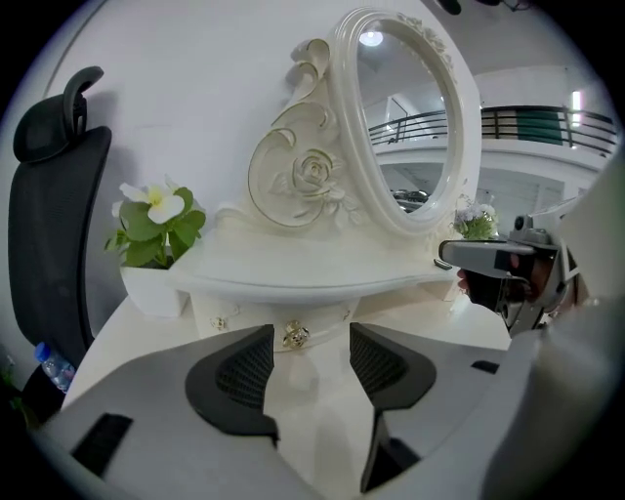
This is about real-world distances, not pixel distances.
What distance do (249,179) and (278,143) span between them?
0.199 ft

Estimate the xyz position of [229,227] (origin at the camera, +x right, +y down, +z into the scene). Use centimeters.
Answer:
(-11.3, -3.2, 18.7)

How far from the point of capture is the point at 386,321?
225 mm

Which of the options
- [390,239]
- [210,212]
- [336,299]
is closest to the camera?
[336,299]

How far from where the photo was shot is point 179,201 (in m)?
0.098

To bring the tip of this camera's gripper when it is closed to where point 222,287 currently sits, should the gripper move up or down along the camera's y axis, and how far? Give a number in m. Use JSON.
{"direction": "up", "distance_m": 0.030}

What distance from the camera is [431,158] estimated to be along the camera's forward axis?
2.081 m

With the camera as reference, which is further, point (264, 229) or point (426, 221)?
point (426, 221)

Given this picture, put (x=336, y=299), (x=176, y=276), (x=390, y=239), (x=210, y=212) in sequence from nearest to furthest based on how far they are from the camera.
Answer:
(x=176, y=276) < (x=336, y=299) < (x=210, y=212) < (x=390, y=239)

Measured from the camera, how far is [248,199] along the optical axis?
0.179m

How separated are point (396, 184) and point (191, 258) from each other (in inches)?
175.21

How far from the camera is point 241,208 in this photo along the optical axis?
0.181 metres

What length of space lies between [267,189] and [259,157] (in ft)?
0.141

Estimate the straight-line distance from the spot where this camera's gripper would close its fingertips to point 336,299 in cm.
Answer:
1.8

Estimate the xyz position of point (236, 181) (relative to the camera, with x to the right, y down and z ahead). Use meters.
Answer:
(-0.101, -0.093, 0.176)

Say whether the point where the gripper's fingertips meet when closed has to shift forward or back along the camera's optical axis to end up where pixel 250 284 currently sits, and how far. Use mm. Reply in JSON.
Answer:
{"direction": "back", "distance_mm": 21}

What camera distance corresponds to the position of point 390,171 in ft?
10.881

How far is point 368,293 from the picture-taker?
129 millimetres

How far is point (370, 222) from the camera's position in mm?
271

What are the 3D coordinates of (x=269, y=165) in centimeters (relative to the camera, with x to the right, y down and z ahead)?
(-5.5, -10.9, 17.0)

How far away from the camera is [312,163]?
0.587ft

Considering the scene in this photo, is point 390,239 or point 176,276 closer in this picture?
point 176,276

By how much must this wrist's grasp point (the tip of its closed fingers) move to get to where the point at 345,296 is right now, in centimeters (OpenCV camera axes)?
(1.9, -1.6, 0.4)

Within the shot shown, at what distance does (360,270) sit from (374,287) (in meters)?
0.034

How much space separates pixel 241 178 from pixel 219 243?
94 millimetres

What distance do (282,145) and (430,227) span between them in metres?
0.406
